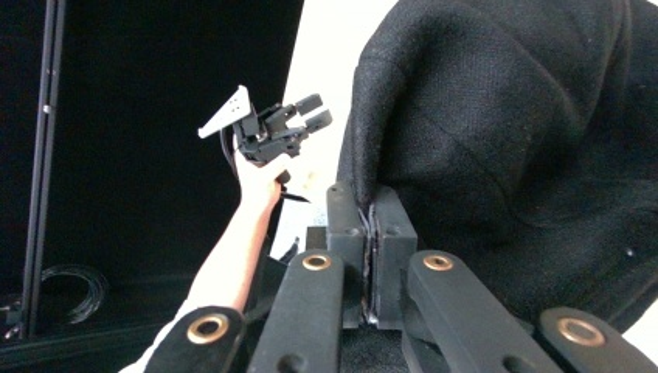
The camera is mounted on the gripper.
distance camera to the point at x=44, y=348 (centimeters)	105.6
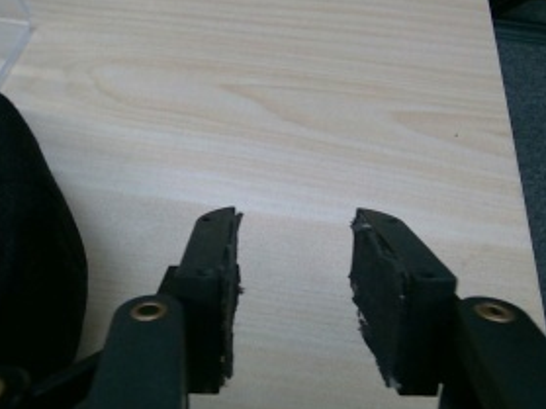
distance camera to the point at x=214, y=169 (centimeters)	19.5
